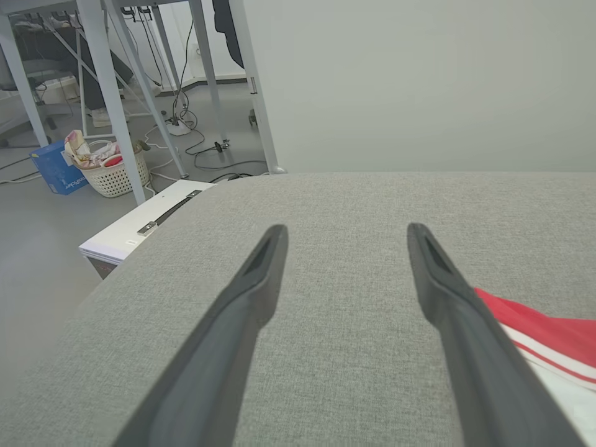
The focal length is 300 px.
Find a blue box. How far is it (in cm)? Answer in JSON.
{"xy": [63, 176], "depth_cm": 133.2}
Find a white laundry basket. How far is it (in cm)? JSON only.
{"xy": [107, 179], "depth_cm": 125.9}
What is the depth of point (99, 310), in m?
0.286
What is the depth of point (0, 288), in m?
0.927
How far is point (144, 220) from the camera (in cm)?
76.1
